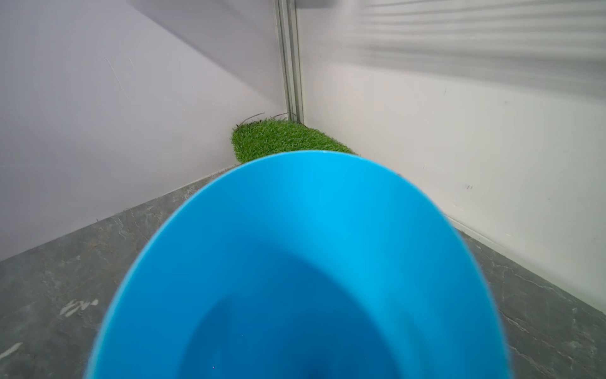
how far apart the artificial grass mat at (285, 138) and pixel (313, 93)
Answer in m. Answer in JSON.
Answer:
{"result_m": 0.127}
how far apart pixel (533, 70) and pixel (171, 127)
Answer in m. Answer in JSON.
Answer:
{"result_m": 0.510}
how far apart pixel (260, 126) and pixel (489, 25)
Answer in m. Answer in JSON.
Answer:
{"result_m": 0.393}
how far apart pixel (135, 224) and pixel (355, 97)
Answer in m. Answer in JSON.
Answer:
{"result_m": 0.421}
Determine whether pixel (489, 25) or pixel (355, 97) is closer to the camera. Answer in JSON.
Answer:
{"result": "pixel (489, 25)"}
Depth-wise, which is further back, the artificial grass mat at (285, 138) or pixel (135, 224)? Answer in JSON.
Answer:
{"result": "artificial grass mat at (285, 138)"}
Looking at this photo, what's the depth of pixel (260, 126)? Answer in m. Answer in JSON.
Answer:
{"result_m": 0.482}
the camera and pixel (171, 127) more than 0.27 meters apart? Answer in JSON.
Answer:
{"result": true}
